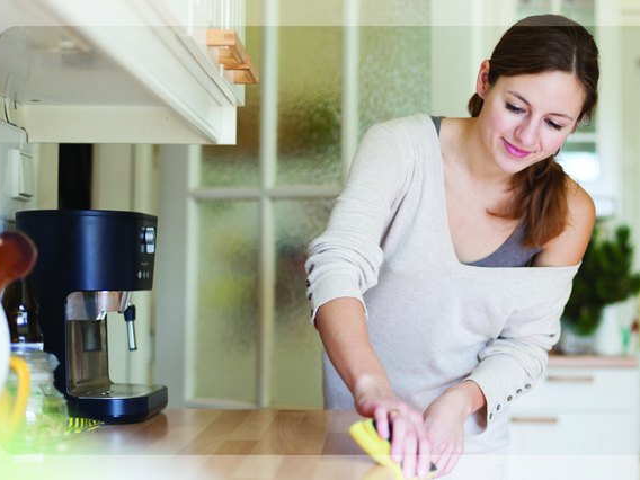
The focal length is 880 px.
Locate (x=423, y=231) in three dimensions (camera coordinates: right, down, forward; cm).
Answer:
(15, -1, 124)

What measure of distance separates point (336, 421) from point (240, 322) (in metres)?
1.01

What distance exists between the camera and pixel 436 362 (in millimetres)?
1295

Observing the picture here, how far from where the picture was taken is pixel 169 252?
2.19 m

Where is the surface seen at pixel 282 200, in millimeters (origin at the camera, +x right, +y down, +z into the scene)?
(-91, -97, 2134)

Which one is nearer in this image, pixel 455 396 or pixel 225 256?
pixel 455 396

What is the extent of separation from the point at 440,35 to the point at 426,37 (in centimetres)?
3

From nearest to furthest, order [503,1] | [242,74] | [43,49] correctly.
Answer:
[43,49]
[242,74]
[503,1]

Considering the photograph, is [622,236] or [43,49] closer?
[43,49]

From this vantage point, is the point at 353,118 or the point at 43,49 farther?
the point at 353,118

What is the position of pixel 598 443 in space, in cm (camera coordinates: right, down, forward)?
(73, 54, 231)

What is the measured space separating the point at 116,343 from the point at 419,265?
3.64 ft

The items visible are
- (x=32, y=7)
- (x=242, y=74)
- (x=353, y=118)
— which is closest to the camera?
(x=32, y=7)

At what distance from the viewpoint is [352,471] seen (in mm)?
875

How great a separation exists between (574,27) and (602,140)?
1512 millimetres

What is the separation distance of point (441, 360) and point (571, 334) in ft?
4.41

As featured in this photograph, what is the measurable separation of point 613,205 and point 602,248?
5.1 inches

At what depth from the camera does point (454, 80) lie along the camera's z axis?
6.80 ft

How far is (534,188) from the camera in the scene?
132cm

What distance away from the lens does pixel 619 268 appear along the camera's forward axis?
2.54 metres

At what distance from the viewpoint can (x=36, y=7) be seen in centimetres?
63

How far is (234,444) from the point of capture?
40.9 inches

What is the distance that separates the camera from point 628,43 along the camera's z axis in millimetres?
2949
